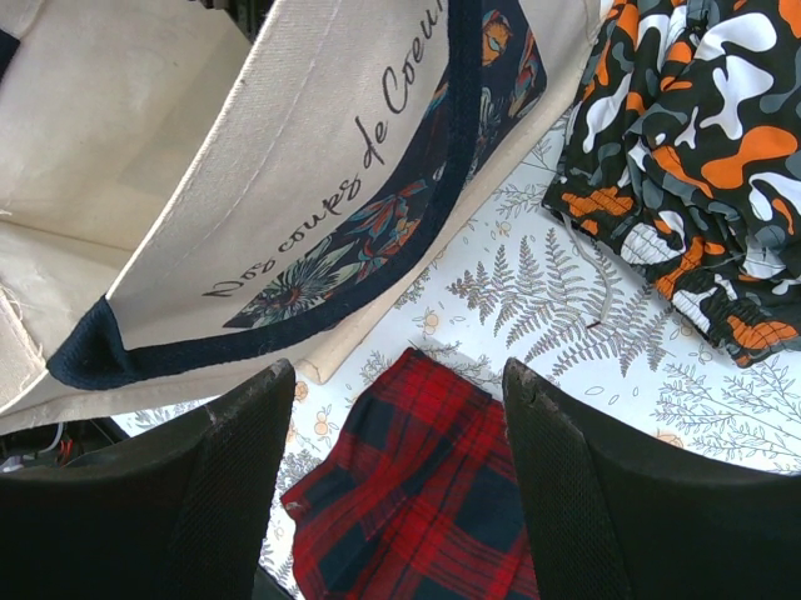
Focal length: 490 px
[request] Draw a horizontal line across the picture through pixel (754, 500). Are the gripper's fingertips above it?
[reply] yes
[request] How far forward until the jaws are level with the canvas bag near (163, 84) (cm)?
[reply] 19.9 cm
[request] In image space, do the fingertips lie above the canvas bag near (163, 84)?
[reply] no
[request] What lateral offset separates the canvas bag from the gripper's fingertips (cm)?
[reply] 13.8 cm to the left
